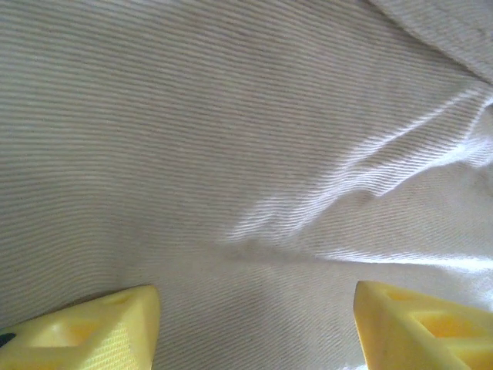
What side-to-side motion aligns the claw with the cloth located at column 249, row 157?
Answer: 2 millimeters to the left
Give the vertical distance between the gripper's pointing direction and the cloth in the hand-mounted camera view.
Answer: 38 millimeters up
how far forward along the gripper's axis is the cloth relative to the finger tips
Answer: 22 millimeters
